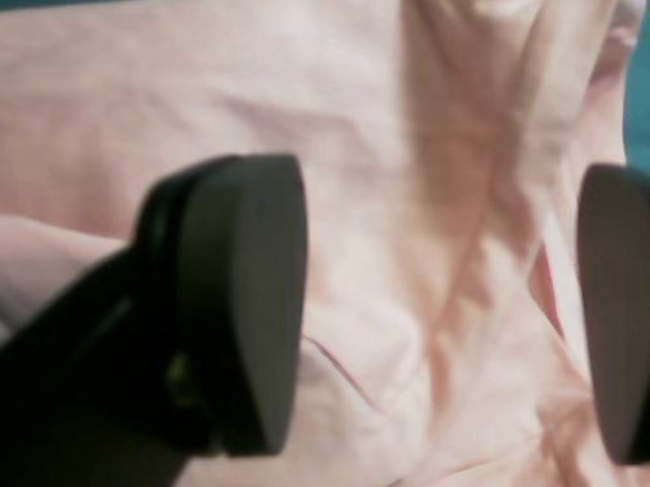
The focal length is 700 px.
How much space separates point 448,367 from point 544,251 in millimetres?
50

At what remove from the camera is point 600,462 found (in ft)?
0.641

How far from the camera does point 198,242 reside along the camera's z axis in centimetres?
8.5

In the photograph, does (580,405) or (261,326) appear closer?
(261,326)

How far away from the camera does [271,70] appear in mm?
202

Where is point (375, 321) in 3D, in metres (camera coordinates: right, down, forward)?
(0.015, 0.022, 0.197)

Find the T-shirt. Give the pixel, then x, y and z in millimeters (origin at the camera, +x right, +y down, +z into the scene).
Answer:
[436,169], at (34, -22, 205)

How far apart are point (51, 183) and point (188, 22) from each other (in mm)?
59

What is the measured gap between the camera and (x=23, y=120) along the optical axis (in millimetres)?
186

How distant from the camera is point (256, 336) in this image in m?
0.093

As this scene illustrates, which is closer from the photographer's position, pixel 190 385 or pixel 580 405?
pixel 190 385

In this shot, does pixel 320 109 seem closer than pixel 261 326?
No

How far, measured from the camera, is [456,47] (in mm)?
201

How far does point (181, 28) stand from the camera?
0.661ft

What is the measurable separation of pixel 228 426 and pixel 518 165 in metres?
0.122

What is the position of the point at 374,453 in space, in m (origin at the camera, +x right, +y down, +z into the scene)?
(0.013, 0.055, 0.183)

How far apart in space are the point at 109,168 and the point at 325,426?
83 millimetres

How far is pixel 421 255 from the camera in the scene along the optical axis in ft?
0.670
